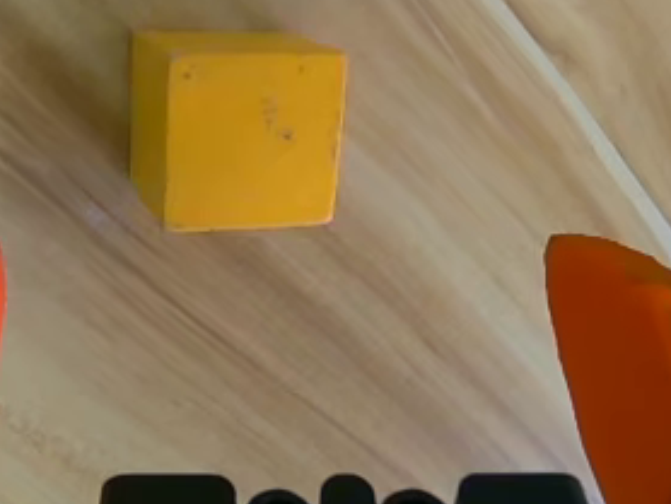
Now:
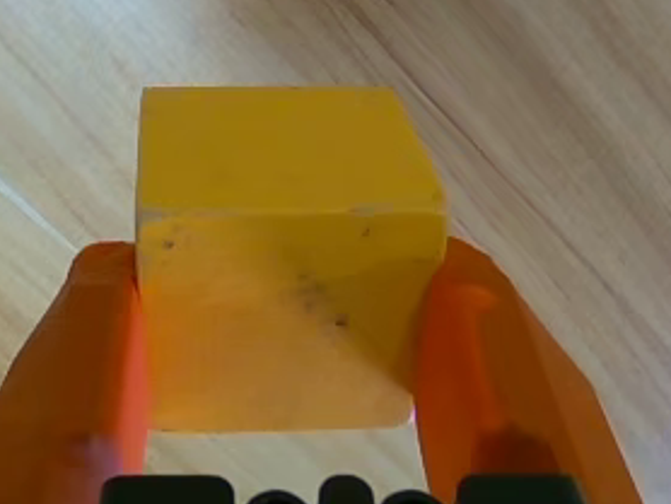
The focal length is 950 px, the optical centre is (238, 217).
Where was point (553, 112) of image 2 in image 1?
[299, 316]
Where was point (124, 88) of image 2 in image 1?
out of view
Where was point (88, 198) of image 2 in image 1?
out of view
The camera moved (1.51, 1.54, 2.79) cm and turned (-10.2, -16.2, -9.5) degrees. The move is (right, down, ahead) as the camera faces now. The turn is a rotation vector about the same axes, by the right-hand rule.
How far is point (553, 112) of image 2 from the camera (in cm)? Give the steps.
In image 1: (299, 316)
Lens distortion: small
With the camera's turn undone = (299, 316) rotated by (10.2, 16.2, 9.5) degrees = (576, 179)
Disparity in y = 179 - 112 = 67 px
Pixels from centre = 179 - 217 = -38 px
Depth = (focal length * move down - pixels from centre * move ahead) / disparity = (950 * 1.54 - (-38) * 2.79) / 67 = (1463 - (-106.02)) / 67 = 1569.02 / 67 = 23.4 cm
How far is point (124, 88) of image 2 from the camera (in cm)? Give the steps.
In image 1: out of view, so can't triangulate
Estimated depth ~ 22.8 cm
